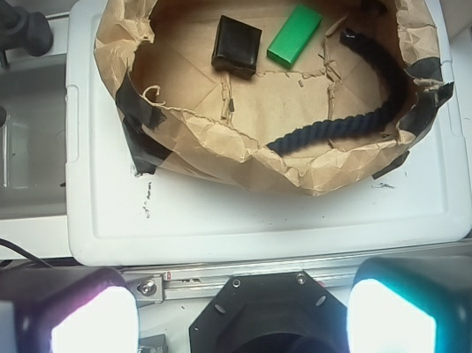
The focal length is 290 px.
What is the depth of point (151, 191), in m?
0.294
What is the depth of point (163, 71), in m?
0.301
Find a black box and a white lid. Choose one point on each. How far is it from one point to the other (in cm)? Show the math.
Black box: at (237, 43), depth ≈ 27.6 cm
White lid: at (266, 219), depth ≈ 28.9 cm
Offset in the image plane ≈ 17.2 cm
Depth offset = 28.9 − 27.6 = 1.3 cm
Straight-line distance = √(offset in the image plane² + depth offset²) = √(17.2² + 1.3²) = 17.2 cm
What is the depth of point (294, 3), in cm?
30.3
